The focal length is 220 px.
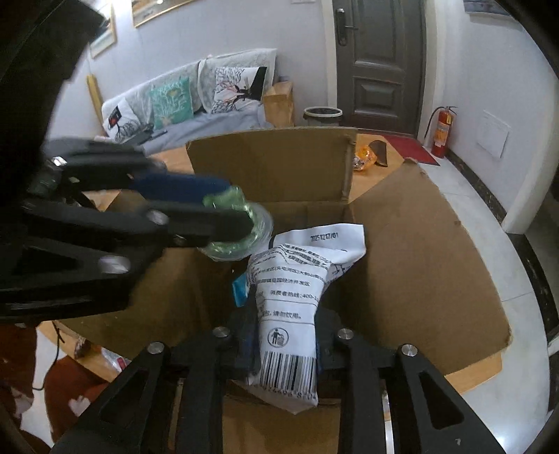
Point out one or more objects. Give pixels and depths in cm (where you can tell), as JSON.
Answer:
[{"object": "sofa", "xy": [197, 127], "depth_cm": 118.2}, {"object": "blue packet", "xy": [241, 288]}, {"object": "open cardboard box", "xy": [273, 168], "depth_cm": 16.7}, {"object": "orange snack bag", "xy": [365, 161], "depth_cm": 42.5}, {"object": "white printed snack bag", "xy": [297, 297], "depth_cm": 9.7}]

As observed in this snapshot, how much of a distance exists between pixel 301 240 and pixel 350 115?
2102 mm

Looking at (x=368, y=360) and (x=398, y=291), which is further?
(x=398, y=291)

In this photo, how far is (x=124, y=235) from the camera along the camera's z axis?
2.62 inches

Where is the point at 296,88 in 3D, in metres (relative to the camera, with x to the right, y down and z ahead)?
(0.146, -1.223, 1.440)

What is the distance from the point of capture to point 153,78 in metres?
1.249

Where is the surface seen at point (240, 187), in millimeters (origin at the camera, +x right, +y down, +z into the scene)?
(-34, -45, 184)

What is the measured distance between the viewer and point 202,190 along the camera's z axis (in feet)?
0.417

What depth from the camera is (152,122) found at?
142.6 cm

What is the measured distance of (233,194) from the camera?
5.31 inches

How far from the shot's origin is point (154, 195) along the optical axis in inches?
4.44

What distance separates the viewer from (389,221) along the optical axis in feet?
0.448

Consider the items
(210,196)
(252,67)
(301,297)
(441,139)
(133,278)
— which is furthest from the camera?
(441,139)

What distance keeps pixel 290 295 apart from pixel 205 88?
5.933 feet

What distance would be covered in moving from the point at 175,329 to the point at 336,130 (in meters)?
0.192

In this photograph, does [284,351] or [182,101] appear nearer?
[284,351]

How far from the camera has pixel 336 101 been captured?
1.505m

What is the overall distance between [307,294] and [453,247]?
8.5cm
